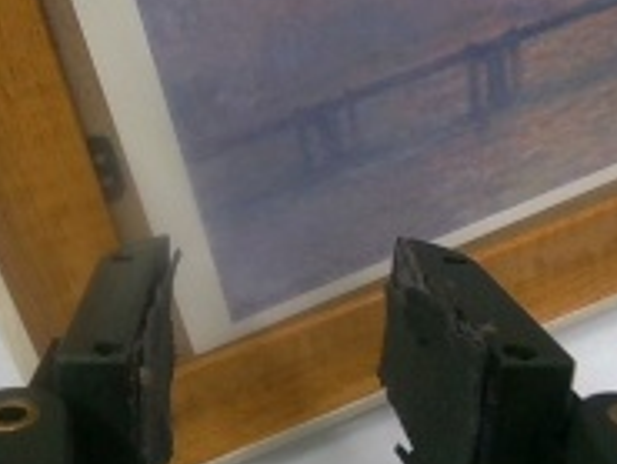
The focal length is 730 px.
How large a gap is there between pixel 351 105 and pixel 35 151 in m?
0.063

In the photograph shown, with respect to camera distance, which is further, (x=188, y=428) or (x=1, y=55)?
(x=188, y=428)

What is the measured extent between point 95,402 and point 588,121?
0.144m

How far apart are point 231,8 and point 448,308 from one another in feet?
0.235

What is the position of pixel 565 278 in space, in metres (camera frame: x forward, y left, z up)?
(0.194, -0.064, -0.012)

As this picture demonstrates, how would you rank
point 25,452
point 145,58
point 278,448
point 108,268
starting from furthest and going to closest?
point 278,448, point 145,58, point 108,268, point 25,452

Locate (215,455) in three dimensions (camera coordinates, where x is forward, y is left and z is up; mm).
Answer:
(170, 23, -53)

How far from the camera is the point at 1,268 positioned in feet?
0.359

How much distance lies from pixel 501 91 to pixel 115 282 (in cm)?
10.6

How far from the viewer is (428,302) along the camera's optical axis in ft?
0.297

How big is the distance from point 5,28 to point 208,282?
0.213ft

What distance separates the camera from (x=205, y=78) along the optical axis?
13.3cm

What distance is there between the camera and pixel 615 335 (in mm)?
209

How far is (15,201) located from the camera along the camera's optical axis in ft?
0.357

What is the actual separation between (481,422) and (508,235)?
115mm

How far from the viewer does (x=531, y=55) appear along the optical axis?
6.45 inches

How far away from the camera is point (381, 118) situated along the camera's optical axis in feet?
0.506

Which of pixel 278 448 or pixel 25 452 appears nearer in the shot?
pixel 25 452

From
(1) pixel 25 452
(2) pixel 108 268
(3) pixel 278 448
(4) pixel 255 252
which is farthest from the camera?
(3) pixel 278 448

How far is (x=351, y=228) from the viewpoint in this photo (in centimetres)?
16.4

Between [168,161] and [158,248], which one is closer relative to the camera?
[158,248]

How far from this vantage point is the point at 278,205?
0.152m

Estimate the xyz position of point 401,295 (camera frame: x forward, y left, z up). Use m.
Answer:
(0.100, -0.012, -0.009)
